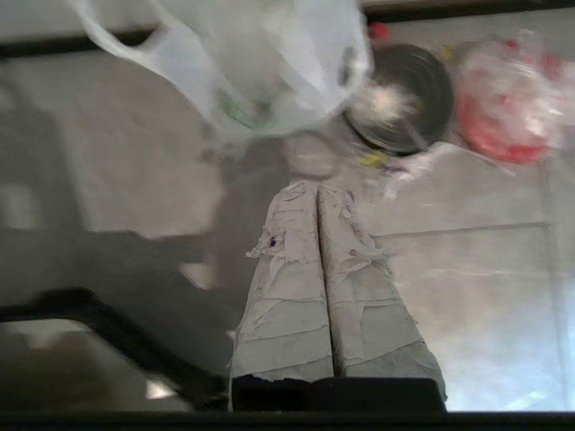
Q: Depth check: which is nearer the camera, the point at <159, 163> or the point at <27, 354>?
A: The point at <27, 354>.
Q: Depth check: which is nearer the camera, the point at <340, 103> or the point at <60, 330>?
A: The point at <60, 330>.
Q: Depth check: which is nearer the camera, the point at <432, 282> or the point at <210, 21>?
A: The point at <210, 21>.
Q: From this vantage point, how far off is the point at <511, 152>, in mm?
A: 605 millimetres.
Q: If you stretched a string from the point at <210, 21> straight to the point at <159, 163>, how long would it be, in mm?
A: 267 millimetres.
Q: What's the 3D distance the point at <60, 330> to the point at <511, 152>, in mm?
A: 660 millimetres.
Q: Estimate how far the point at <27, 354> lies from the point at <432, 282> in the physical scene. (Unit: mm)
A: 568 millimetres.
